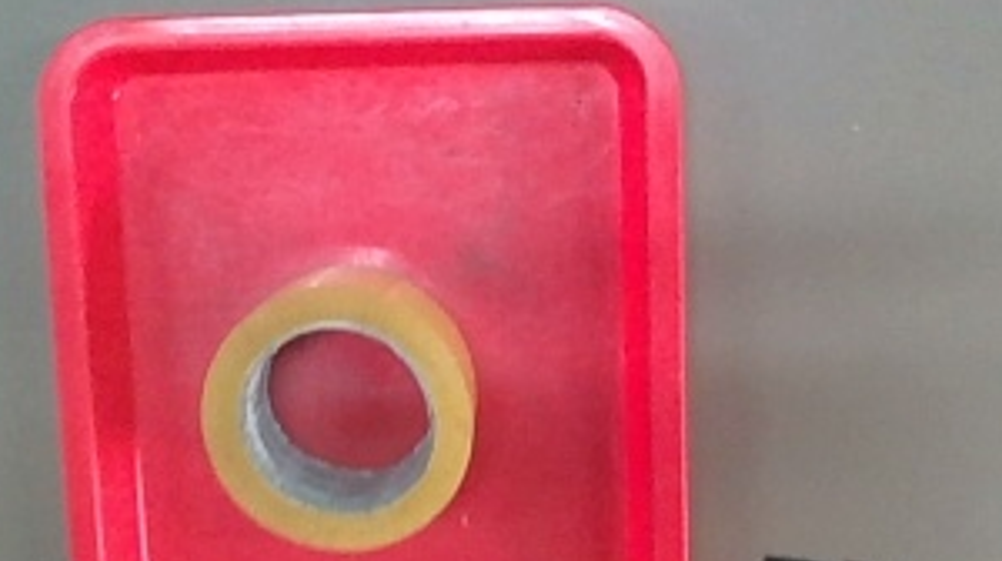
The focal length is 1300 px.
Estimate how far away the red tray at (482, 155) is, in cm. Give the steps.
Physical size ≈ 26.3 cm
Edges: (62, 402), (683, 383)
Size in the image = sqrt((683 - 62)^2 + (402 - 383)^2) = 621 px
Distance = focal length * physical size / size in the image = 1300 * 26.3 / 621 = 55.1 cm
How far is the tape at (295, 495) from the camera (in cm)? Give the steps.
Physical size ≈ 11.5 cm
Edges: (337, 268), (337, 549)
Size in the image = 549 - 268 = 281 px
Distance = focal length * physical size / size in the image = 1300 * 11.5 / 281 = 53.2 cm
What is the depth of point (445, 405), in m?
0.523
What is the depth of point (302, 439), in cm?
57.7
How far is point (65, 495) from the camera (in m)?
0.580
